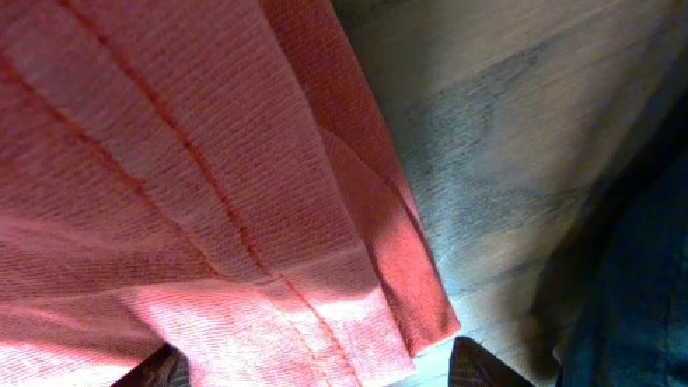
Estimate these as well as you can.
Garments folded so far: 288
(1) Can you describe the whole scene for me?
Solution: A piece of reddish-pink ribbed fabric with darker red stitching fills the left side of the view, lying on a wood-grained surface. Dark blue material sits at the right edge, and dark gripper tips poke in at the bottom. The light is brightest toward the bottom and the right side is in shadow.
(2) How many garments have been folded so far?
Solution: 288 garments
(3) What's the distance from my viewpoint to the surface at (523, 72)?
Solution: Its depth is about 7.6 centimetres.
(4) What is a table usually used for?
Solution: A table gives people a flat surface to put things on, eat at or work at.
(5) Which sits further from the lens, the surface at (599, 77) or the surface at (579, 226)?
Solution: The surface at (579, 226) sits farther back.
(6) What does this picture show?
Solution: It is a close-up of reddish-pink fabric with stitched seams on a wooden surface, with dark blue material at the right edge.
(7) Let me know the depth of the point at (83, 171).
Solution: That's 5.8 centimetres.
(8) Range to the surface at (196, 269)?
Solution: It's 7.5 centimetres away.
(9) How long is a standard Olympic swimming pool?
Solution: 50 metres
